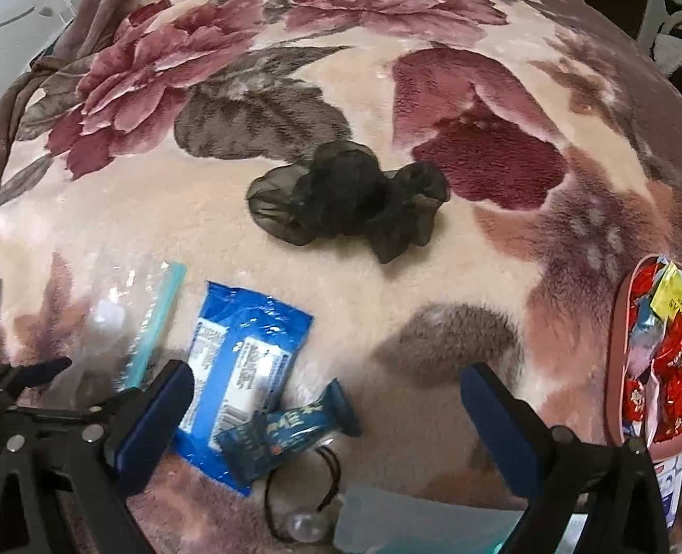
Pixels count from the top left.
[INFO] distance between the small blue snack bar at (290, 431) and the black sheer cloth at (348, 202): 11.8 cm
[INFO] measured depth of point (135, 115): 37.9 cm
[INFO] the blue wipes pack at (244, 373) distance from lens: 16.7 cm
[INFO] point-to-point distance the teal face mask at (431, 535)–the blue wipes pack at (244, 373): 13.5 cm
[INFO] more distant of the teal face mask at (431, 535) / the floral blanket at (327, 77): the floral blanket
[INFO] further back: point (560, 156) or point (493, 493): point (560, 156)
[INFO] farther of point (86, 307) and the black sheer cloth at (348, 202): point (86, 307)
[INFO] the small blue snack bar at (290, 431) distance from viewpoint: 14.9 cm
